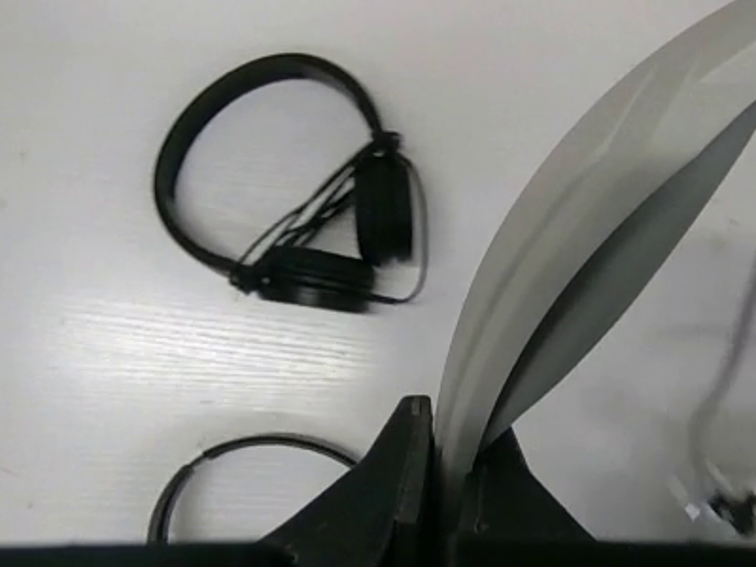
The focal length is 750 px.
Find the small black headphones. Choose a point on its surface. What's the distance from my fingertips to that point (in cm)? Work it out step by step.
Where the fingertips would meet: pixel (457, 418), depth ≈ 14.9 cm
Small black headphones: pixel (280, 271), depth ≈ 42.8 cm
Forward = object depth - fingertip depth = 42.8 - 14.9 = 27.9 cm
Right of the fingertips ≈ -11.3 cm
Down from the fingertips ≈ -5.4 cm
Total distance = √(forward² + right² + down²) = √(27.9² + (-11.3)² + (-5.4)²) = 30.6 cm
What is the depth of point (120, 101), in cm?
47.4
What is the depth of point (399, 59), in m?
0.499
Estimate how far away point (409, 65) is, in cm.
49.9
